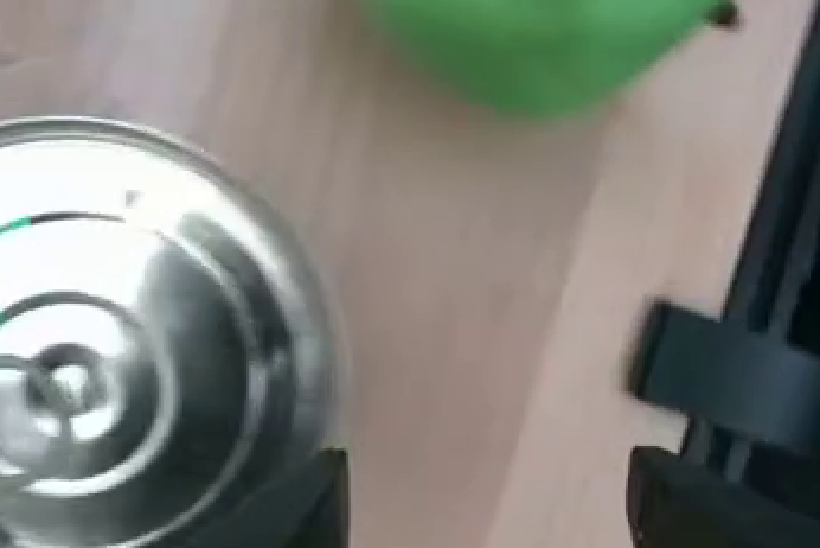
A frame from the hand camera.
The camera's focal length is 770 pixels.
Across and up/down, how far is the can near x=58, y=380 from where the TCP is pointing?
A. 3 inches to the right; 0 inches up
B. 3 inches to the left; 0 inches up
B. 3 inches to the left; 0 inches up
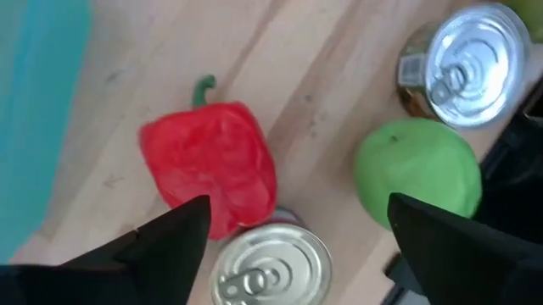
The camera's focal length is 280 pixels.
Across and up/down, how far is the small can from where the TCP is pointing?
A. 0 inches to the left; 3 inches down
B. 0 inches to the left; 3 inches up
A. 0 inches to the left; 3 inches down
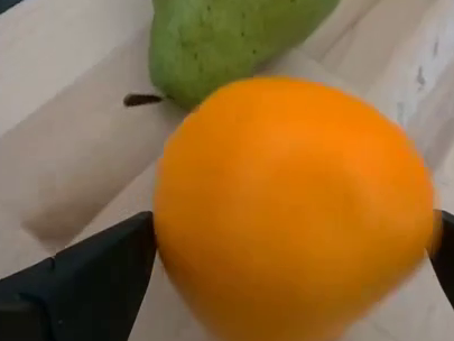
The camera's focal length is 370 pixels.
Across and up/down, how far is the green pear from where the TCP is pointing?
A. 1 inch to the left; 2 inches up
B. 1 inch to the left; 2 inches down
A. 1 inch to the left; 2 inches up
